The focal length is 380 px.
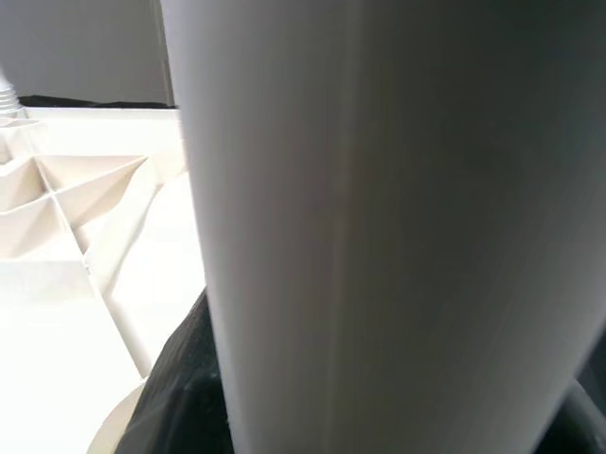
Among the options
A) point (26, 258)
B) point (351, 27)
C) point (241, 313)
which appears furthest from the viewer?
point (26, 258)

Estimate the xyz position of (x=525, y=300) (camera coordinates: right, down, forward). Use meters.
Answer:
(0.032, 0.011, 0.056)

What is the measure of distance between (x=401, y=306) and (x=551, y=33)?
0.124ft

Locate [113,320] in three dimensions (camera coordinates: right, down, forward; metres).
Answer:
(-0.098, 0.051, 0.197)

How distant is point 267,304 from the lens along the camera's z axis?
0.197 ft

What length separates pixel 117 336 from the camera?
0.613 ft

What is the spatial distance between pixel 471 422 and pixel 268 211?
0.163ft

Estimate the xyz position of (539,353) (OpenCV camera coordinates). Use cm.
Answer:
(3.8, 2.1, 6.1)

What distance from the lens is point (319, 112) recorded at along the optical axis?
4.7 centimetres

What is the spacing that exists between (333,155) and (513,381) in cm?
4.8

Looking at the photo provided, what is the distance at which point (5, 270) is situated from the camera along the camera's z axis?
21.4 centimetres

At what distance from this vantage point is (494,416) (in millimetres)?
65

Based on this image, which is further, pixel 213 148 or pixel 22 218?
pixel 22 218

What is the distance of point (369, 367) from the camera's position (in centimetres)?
6.0

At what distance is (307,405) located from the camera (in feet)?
0.212

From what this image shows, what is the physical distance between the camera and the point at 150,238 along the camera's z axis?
267mm

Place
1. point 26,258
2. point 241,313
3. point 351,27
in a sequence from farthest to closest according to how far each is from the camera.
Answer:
point 26,258 > point 241,313 > point 351,27

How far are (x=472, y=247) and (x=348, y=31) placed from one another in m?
0.031

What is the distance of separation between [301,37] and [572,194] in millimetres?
40

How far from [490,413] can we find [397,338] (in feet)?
0.079

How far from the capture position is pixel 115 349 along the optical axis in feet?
0.586

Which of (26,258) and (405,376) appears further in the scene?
(26,258)
